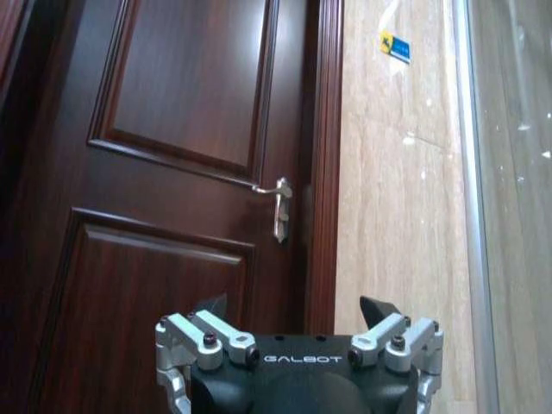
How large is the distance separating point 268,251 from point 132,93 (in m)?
0.487

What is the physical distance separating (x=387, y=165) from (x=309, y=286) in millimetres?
395

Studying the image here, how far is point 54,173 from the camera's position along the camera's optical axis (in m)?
0.648

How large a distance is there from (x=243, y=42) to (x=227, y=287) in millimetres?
571

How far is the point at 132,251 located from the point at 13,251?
0.229 meters

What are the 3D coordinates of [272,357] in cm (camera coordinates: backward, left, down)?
(-12.4, 0.4, 4.9)

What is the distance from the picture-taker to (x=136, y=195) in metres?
0.702

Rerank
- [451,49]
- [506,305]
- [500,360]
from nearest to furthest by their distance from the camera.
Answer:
1. [500,360]
2. [506,305]
3. [451,49]

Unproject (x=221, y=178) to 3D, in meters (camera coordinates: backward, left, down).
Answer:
(-0.784, 0.169, -0.064)

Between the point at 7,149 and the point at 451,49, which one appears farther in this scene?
the point at 451,49

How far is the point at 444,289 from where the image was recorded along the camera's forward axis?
2.789 ft

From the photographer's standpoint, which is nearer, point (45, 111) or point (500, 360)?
point (45, 111)

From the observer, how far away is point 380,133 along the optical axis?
88.3cm

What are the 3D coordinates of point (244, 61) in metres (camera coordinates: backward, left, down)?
(-0.873, 0.116, -0.347)

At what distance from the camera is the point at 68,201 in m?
0.648

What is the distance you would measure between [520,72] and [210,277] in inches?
54.24

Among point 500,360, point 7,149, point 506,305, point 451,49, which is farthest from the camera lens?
point 451,49

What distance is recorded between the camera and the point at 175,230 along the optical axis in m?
0.719

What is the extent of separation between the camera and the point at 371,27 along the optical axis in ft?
3.123

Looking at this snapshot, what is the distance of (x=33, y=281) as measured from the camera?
1.968ft

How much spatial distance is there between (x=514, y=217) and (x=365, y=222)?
64.5cm

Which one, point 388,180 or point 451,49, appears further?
point 451,49

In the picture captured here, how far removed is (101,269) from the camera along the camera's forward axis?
648 millimetres
